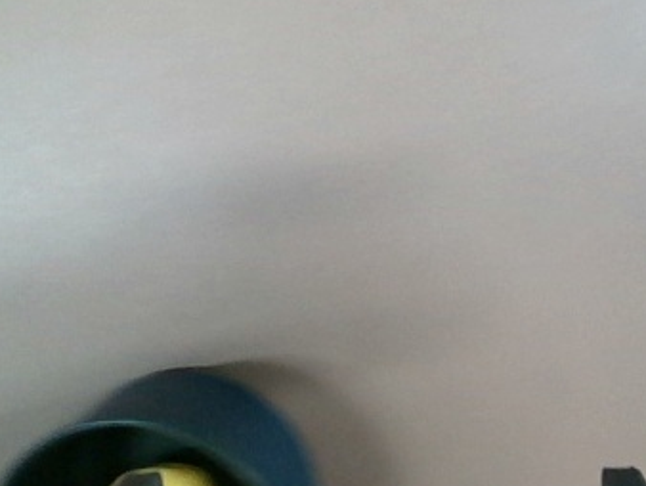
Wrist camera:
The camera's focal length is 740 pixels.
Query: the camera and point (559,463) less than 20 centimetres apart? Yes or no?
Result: No.
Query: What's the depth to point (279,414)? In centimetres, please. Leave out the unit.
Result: 46.2
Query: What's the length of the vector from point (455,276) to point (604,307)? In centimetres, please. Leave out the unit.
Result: 8.8
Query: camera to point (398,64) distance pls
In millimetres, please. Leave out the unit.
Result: 408
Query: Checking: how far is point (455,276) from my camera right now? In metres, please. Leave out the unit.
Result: 0.425
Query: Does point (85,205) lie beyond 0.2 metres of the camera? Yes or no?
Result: Yes.
